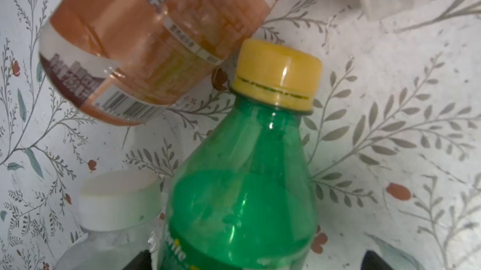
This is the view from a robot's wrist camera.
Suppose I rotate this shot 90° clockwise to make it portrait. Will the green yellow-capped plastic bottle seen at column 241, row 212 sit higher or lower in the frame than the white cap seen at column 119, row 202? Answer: lower
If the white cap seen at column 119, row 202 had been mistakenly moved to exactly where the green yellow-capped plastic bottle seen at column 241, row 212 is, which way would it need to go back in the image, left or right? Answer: left
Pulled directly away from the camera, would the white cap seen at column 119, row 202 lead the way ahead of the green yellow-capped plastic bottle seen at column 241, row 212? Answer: yes
